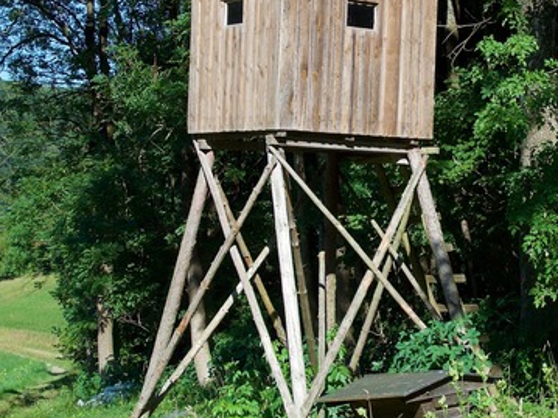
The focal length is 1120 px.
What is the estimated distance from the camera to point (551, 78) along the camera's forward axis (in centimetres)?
1371

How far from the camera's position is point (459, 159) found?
16.2 metres

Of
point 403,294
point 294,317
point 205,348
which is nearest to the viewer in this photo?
point 294,317

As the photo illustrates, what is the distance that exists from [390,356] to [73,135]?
42.4 feet

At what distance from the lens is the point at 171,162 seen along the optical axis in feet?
76.3

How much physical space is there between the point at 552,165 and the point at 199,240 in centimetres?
1218

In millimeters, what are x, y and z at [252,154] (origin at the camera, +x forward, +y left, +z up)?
(22460, 518, 1088)

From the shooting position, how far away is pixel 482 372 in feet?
29.8

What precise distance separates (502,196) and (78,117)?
492 inches

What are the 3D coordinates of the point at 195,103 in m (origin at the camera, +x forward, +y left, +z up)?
(13.96, 1.03, 1.31)

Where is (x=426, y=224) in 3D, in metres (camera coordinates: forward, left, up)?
(13.98, -1.85, -0.20)

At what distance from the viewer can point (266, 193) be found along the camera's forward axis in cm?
2241

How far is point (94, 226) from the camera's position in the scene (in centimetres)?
2294

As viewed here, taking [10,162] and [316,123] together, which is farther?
[10,162]

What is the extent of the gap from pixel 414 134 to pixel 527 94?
1.71 meters

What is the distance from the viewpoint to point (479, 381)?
10.8m

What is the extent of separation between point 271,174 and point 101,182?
1037 cm

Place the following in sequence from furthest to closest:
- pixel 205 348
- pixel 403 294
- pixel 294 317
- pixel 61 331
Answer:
pixel 61 331
pixel 205 348
pixel 403 294
pixel 294 317

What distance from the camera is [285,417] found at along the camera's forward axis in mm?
13025

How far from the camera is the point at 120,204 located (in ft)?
75.0

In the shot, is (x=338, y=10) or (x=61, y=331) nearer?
(x=338, y=10)

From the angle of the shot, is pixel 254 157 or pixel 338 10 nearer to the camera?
pixel 338 10

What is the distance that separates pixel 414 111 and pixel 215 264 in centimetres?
309
